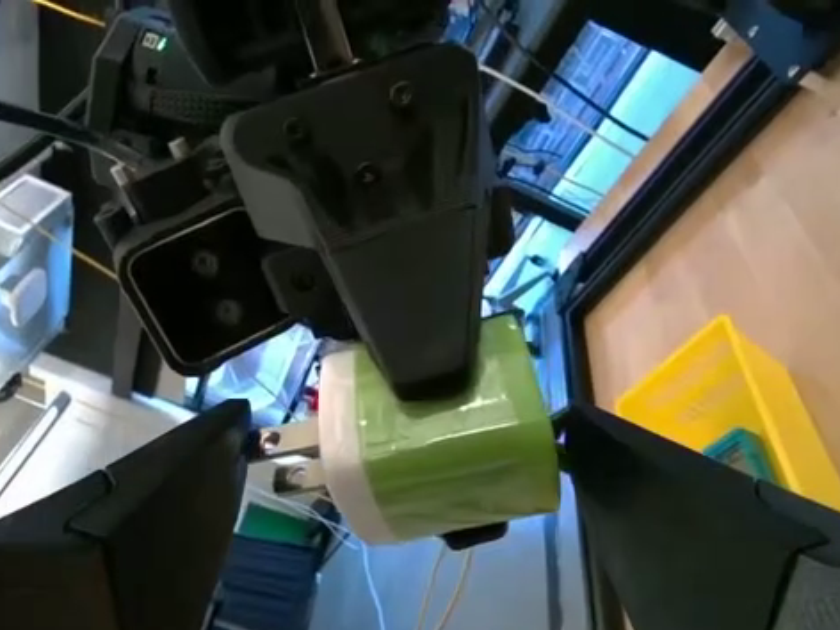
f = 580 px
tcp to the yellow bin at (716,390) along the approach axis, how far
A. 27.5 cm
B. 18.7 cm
A.
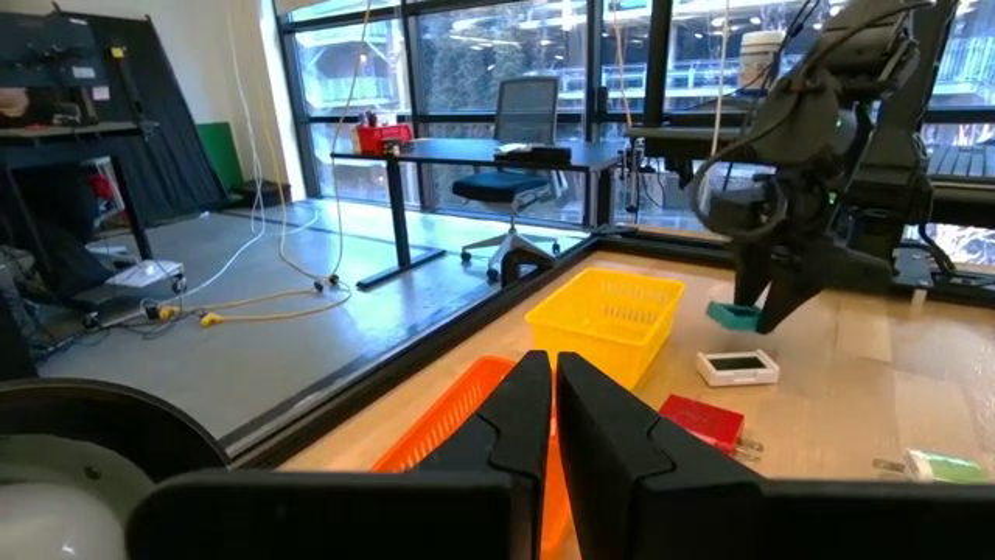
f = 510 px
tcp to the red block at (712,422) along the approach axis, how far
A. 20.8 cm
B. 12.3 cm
A.
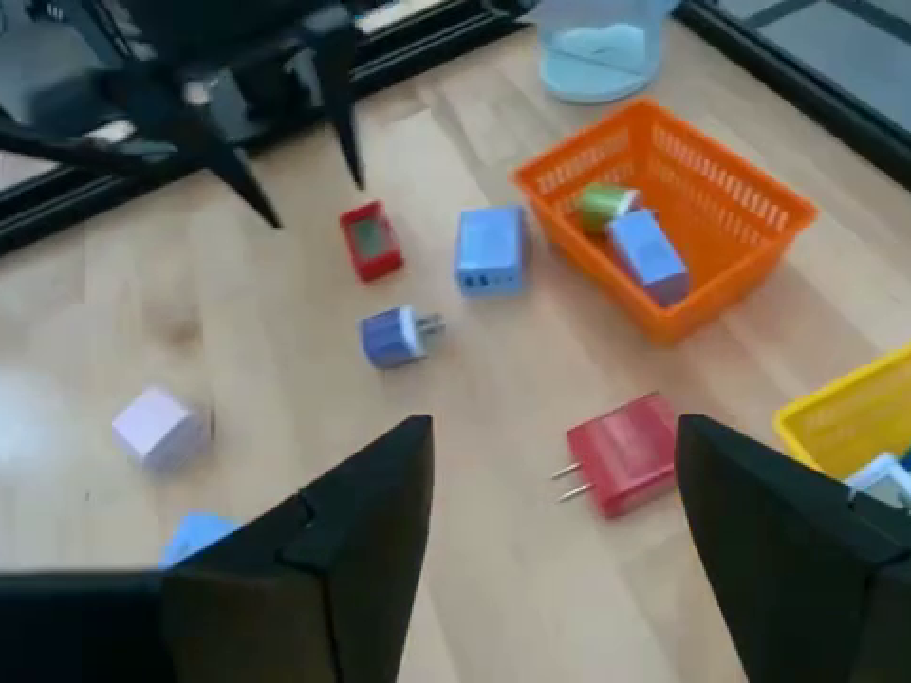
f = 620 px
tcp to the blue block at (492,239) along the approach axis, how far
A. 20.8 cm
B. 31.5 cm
B.
